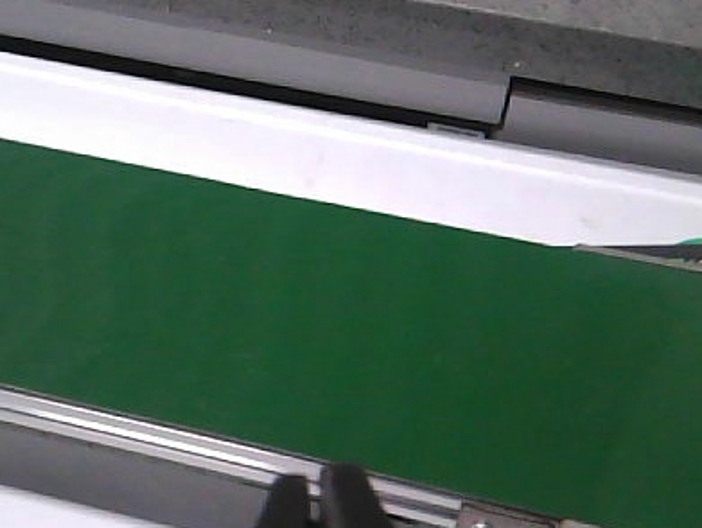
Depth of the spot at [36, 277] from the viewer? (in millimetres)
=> 373 millimetres or so.
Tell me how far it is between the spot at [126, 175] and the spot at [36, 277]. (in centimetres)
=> About 7.9 centimetres, straight-line.
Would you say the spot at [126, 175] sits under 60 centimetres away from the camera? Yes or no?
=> yes
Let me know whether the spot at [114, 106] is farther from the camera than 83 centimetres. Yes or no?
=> no
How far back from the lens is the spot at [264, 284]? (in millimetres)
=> It's about 383 millimetres away.
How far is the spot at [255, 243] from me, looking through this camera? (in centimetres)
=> Looks like 40.2 centimetres.
